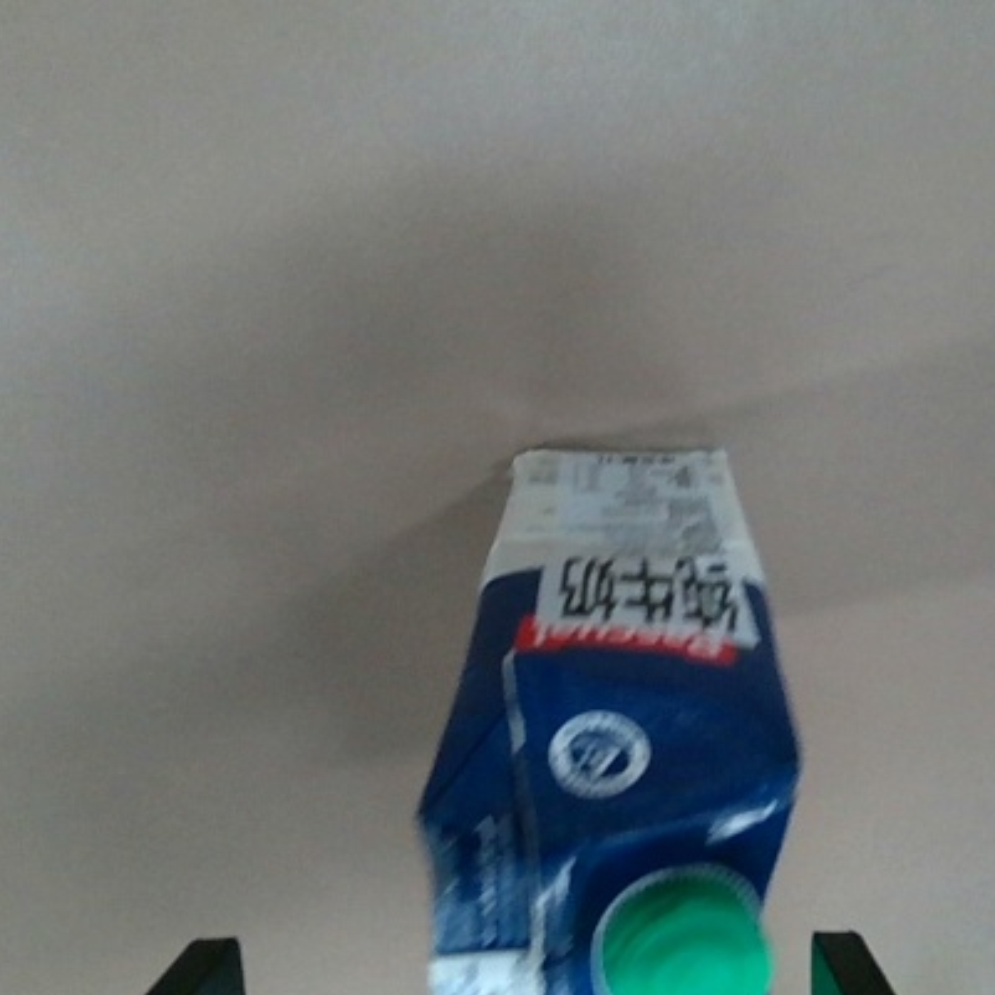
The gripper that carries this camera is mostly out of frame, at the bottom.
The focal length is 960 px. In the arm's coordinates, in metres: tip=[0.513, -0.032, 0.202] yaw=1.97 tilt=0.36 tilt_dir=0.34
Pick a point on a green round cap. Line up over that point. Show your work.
Green round cap: at (688, 966)
Spot straight below the gripper: (531, 906)
Gap right in the image ≈ 0.028 m
Gap up in the image ≈ -0.009 m
Image right, in the arm's axes = (cos(yaw), sin(yaw)) = (cos(1.97), sin(1.97)) = (-0.389, 0.921)
Image up, in the arm's axes = (-sin(yaw), cos(yaw)) = (-0.921, -0.389)
Move = gap right · image right + gap up · image up = 0.028 · (-0.389, 0.921) + (-0.009) · (-0.921, -0.389) = (-0.003, 0.029) m
Target = tip + move = (0.513, -0.032) + (-0.003, 0.029) = (0.510, -0.003) m
Distance to move = √((-0.003)² + 0.029²) = 0.029 m
Lined up before the move (within 0.02 m)? 0.029 ≥ 0.02, so no
